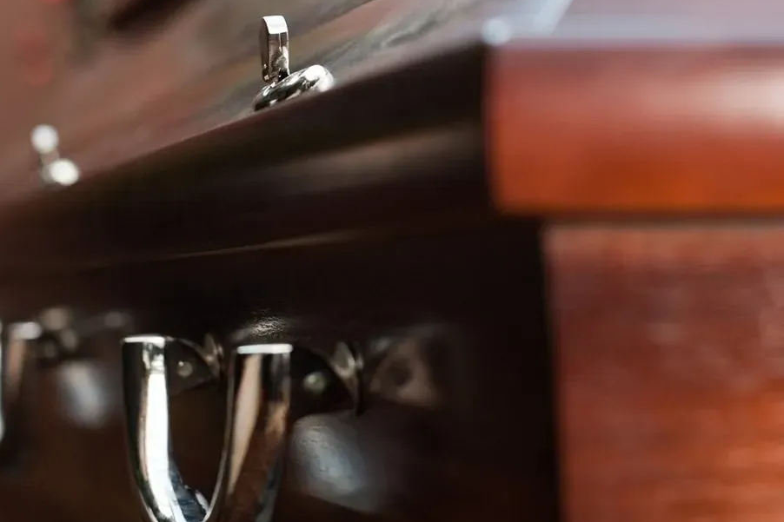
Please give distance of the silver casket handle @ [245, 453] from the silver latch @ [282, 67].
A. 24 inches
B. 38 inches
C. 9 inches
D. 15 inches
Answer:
C.
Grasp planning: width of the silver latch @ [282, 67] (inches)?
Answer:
2 inches.
